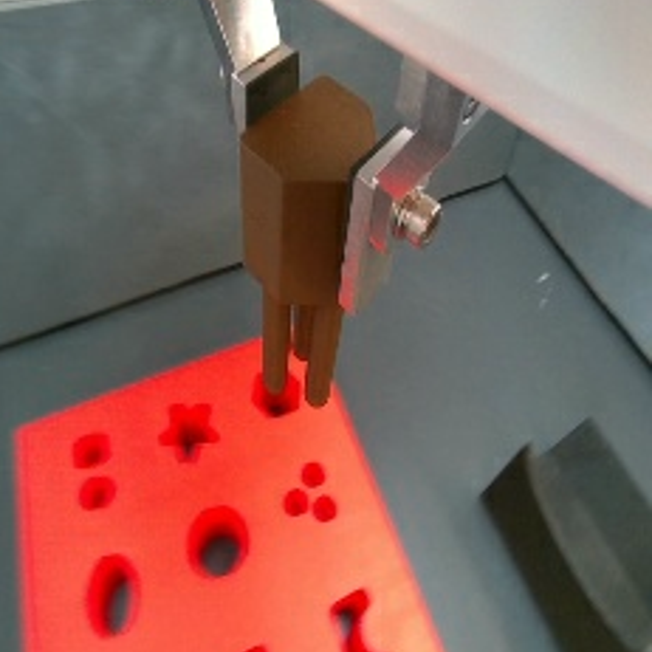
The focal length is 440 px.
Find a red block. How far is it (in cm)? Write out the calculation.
Position in the image: (190, 523)
Opposite edges: (21, 512), (385, 512)
Apparent size = 385 - 21 = 364 px
Real size ≈ 24.7 cm
Distance from the camera = focal length * real size / apparent size = 440 * 24.7 / 364 = 29.9 cm
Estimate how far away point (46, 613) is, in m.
0.266
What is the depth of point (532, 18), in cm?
6.3
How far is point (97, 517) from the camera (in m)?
0.294
